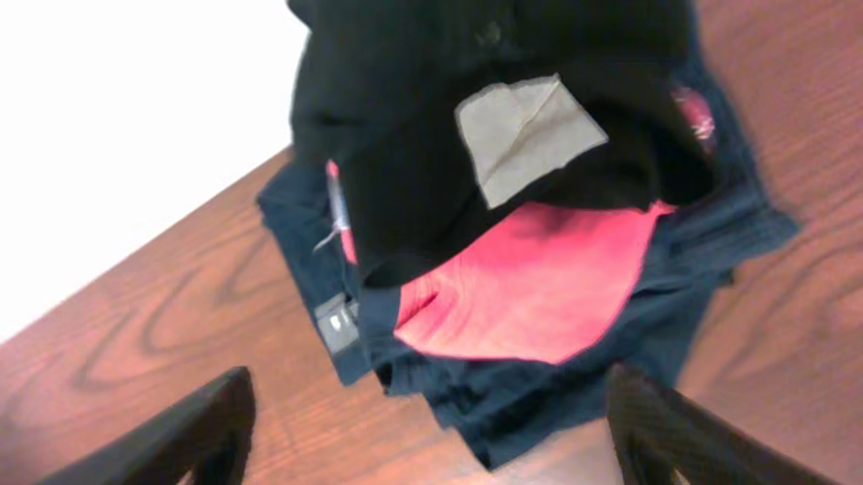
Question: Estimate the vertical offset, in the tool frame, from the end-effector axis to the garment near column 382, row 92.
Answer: up 4.6 centimetres

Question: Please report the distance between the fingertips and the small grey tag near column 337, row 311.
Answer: 25.2 centimetres

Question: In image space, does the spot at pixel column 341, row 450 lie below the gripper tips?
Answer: yes

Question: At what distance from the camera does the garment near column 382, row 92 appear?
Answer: 23.2 centimetres

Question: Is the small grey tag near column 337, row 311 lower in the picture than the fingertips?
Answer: no

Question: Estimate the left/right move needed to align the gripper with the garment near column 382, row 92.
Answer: left 2.5 centimetres

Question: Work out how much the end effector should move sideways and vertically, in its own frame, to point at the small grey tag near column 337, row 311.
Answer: left 7.0 centimetres / down 11.8 centimetres

